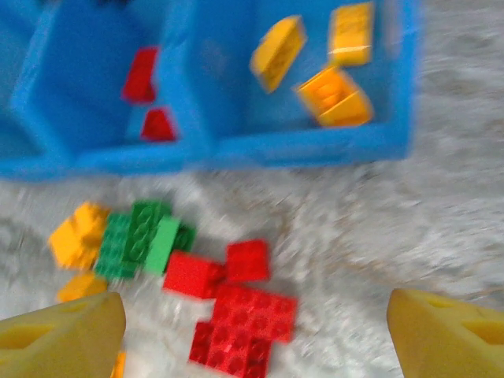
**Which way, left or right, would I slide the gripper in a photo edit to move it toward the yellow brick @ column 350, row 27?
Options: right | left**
right

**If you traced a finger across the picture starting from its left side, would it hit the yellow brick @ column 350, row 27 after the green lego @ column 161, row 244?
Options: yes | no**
yes

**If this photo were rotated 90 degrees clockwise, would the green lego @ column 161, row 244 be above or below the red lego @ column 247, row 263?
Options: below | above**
above

